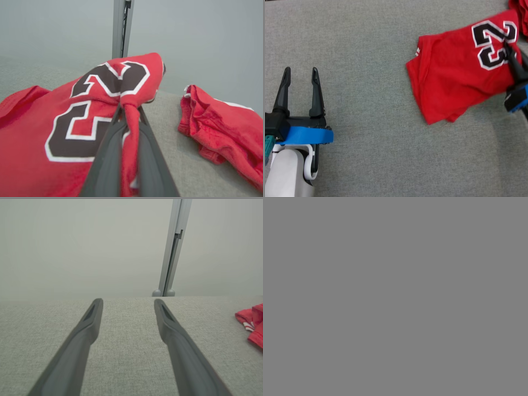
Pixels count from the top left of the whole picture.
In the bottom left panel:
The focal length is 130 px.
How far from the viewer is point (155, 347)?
187mm

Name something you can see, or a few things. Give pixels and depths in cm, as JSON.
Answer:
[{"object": "wall", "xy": [39, 245], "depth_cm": 49.2}]

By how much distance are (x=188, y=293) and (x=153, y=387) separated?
2.006 ft

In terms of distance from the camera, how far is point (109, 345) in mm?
188

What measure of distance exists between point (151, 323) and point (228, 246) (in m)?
0.58

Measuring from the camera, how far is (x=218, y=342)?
0.20 meters

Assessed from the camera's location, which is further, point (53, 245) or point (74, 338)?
point (53, 245)

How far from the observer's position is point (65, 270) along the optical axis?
1.806ft

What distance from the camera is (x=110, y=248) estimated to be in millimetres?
523

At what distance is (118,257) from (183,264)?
11.38 inches

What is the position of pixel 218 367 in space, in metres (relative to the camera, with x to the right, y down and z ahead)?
(0.107, 0.086, 0.161)

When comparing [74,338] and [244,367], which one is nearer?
[74,338]

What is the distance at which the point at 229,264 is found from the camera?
2.017 ft

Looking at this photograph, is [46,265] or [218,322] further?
[46,265]

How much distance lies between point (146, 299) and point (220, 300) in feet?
0.62

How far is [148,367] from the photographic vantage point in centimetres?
16.1

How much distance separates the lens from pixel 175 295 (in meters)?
0.68

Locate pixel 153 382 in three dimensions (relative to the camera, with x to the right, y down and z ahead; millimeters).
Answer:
(24, 92, 146)
